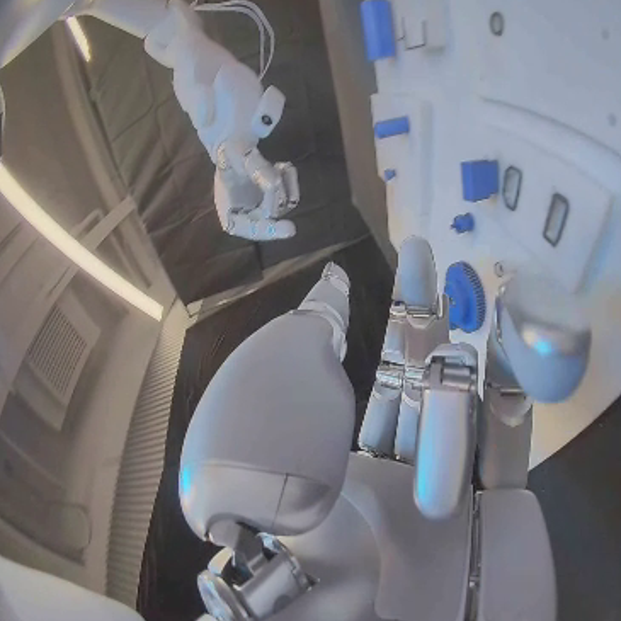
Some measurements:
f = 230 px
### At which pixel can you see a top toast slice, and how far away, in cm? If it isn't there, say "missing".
missing

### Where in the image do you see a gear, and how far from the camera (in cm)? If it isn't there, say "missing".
(467, 296), 18.4 cm

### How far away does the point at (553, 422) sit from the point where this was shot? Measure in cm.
10.0 cm.

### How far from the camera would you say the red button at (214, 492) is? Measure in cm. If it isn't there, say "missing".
missing

